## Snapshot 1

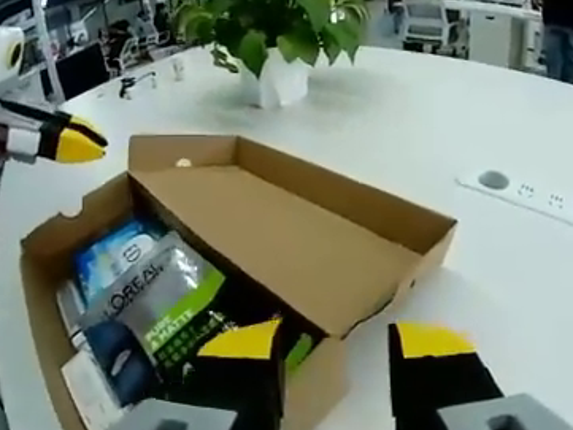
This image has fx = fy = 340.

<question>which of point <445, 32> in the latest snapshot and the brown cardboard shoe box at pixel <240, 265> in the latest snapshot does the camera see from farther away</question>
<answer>Point <445, 32> in the latest snapshot is farther.</answer>
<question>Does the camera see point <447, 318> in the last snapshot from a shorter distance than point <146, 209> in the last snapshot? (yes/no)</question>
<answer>Yes.</answer>
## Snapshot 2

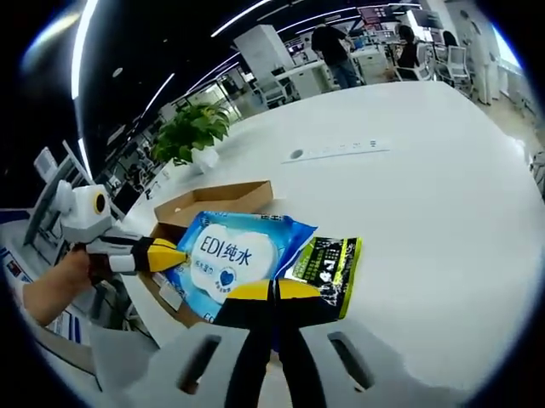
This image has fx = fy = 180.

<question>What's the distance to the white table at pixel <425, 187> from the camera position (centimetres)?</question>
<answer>About 22.8cm.</answer>
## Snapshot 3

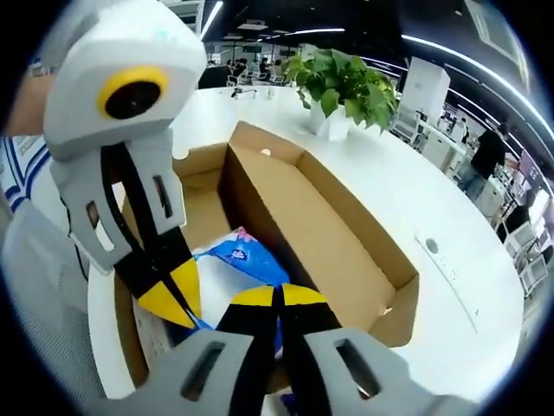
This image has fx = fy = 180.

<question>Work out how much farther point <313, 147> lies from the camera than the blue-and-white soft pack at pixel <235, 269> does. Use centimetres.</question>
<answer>Depth difference is 33.9cm.</answer>
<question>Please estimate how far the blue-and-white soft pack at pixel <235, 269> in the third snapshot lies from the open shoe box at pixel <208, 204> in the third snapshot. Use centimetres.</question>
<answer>Roughly 16.7cm in a straight line.</answer>
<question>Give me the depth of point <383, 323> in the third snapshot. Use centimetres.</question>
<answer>Looks like 11.0cm.</answer>
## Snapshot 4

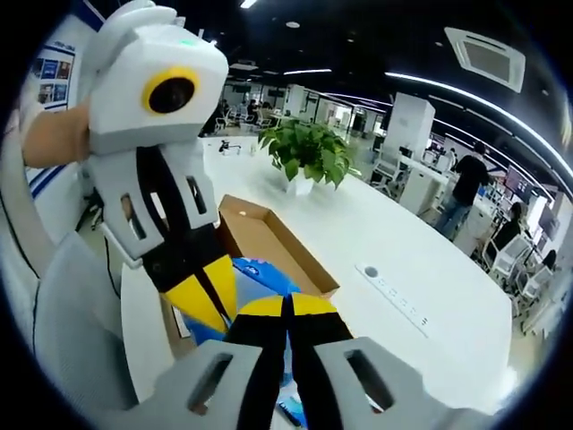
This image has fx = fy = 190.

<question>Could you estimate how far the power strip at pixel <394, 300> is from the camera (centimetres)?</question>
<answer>Roughly 37.7cm from the viewpoint.</answer>
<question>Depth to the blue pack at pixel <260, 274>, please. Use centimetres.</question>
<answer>14.6cm.</answer>
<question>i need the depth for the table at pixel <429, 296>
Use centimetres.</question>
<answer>I'd say 38.6cm.</answer>
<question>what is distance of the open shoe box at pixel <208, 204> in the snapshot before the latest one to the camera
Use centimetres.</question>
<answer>28.3cm, roughly.</answer>
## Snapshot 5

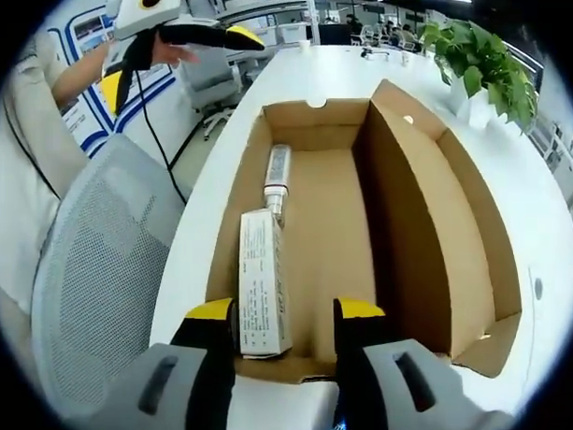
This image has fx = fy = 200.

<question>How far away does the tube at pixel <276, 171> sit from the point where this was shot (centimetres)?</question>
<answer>It's 24.2cm away.</answer>
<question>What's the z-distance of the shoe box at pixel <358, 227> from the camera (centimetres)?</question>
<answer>It's roughly 21.2cm from the lens.</answer>
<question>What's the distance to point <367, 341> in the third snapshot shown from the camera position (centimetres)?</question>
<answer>I'd estimate 4.4cm.</answer>
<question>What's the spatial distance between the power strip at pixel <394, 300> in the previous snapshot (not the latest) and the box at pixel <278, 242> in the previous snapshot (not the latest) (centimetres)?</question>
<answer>roughly 33.8cm</answer>
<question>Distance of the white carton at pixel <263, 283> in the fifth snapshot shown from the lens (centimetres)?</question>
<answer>I'd say 13.5cm.</answer>
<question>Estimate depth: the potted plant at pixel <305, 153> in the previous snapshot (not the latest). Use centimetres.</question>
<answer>The depth is 63.4cm.</answer>
